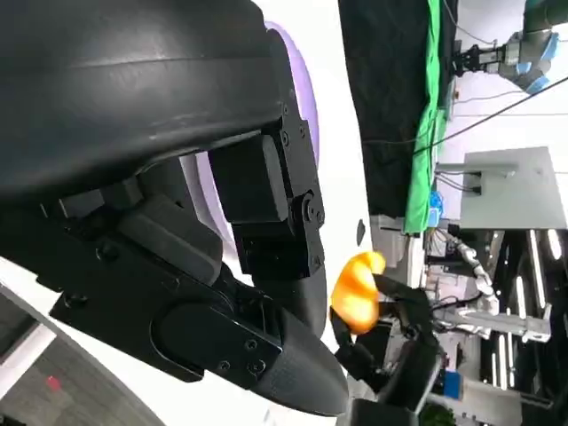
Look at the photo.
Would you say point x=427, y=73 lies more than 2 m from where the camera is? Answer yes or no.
no
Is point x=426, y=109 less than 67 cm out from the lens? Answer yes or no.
no
